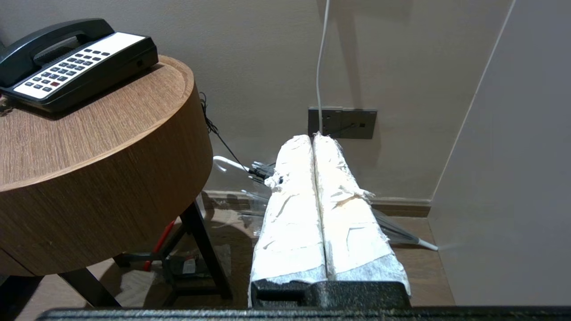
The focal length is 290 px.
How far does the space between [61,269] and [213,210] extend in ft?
2.06

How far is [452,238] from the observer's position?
771 mm

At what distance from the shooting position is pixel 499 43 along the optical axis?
579mm

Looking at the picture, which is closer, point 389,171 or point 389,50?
point 389,50

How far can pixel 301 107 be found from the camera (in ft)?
2.42

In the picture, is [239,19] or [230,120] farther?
[230,120]

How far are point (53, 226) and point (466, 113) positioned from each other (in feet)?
2.72

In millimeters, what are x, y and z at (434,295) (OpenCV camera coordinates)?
(400, 356, 766)

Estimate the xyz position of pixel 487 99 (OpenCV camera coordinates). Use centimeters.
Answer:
(44.0, -13.9, 61.8)

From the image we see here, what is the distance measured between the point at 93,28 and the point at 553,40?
76.4 centimetres

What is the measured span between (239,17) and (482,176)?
2.078 feet

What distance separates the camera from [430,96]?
0.68m

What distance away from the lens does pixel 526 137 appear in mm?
499

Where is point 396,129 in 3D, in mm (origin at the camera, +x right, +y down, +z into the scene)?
(293, -87, 755)

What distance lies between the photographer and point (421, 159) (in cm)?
81.5

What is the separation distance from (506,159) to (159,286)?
89.4 cm

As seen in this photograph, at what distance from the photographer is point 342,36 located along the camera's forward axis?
60.9 centimetres

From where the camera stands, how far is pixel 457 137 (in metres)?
0.75

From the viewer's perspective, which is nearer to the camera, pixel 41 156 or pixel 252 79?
pixel 41 156

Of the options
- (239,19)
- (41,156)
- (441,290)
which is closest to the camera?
(41,156)

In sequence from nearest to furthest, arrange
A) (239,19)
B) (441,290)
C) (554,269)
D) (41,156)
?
(41,156) → (554,269) → (239,19) → (441,290)

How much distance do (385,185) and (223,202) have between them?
54.1 centimetres

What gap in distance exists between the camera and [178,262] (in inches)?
33.09
